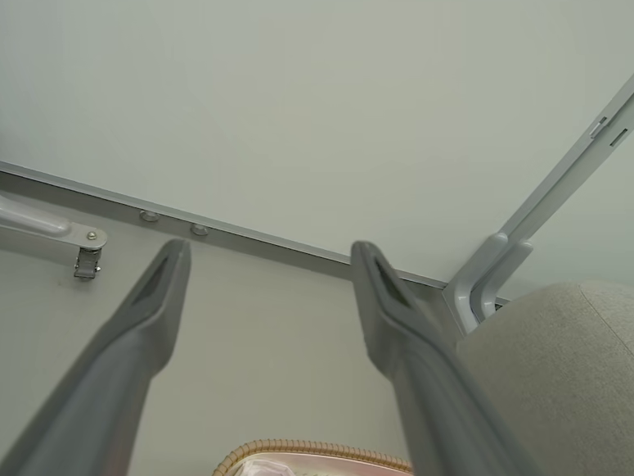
Input: Can you tell if point (371, 466) is more than 69 centimetres away from the camera? Yes or no?
Output: No
Input: In this picture, how far from the camera is point (250, 11)?
Output: ~54.0 centimetres
Input: From the camera, how far is point (561, 448)?
Output: ~48.4 centimetres
Input: When you look at this picture and think about how far things are from the camera, which would you say is nearer, point (242, 74) or point (209, 435)?
Output: Point (209, 435)
Input: Say whether point (533, 171) is located less than 140 centimetres from the camera that shot this. Yes or no?
Output: Yes
Input: how far away is point (147, 173) from the camera in this shot
Output: ~66.7 centimetres
